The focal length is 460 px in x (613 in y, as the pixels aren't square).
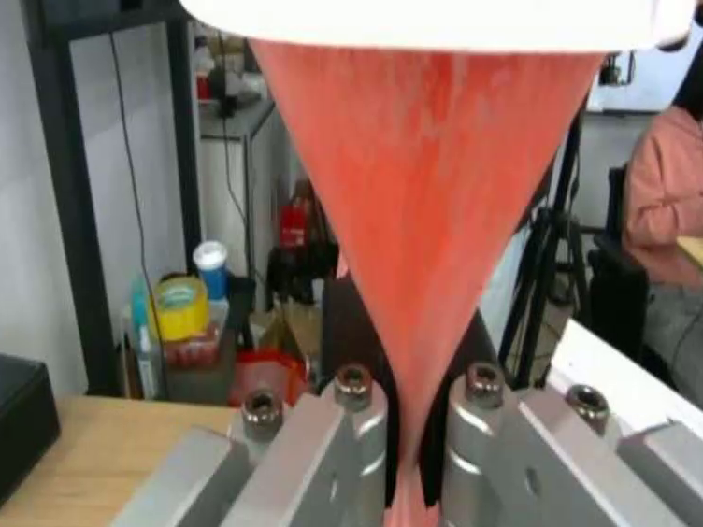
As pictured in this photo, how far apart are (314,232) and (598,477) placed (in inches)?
102.37

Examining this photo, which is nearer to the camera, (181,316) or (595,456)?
(595,456)

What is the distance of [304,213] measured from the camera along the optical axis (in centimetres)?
261.7

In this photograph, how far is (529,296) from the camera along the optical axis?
3.809ft

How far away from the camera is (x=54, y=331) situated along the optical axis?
2.751ft

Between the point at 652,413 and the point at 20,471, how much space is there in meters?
0.689

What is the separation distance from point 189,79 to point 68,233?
1.889 feet

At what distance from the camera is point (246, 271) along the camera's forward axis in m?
1.828

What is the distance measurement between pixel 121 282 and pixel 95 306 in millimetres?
215

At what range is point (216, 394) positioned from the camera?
926mm

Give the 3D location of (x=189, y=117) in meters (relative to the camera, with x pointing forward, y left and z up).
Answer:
(1.244, 0.443, 0.301)

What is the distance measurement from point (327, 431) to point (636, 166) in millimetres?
1921

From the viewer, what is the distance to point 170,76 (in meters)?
1.192

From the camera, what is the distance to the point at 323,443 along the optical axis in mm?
76

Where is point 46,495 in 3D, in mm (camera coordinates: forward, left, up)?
(565, 386, -221)

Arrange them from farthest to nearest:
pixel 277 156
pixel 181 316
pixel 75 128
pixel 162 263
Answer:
1. pixel 277 156
2. pixel 162 263
3. pixel 181 316
4. pixel 75 128

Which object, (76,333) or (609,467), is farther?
(76,333)

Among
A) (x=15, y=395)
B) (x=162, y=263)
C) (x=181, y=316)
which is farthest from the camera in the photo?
(x=162, y=263)

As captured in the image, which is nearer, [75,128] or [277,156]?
[75,128]

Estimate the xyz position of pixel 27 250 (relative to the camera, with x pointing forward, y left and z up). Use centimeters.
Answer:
(76.3, 54.9, 1.6)

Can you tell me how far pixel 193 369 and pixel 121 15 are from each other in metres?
0.498

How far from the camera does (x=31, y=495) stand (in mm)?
564

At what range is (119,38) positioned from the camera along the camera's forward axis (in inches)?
36.63
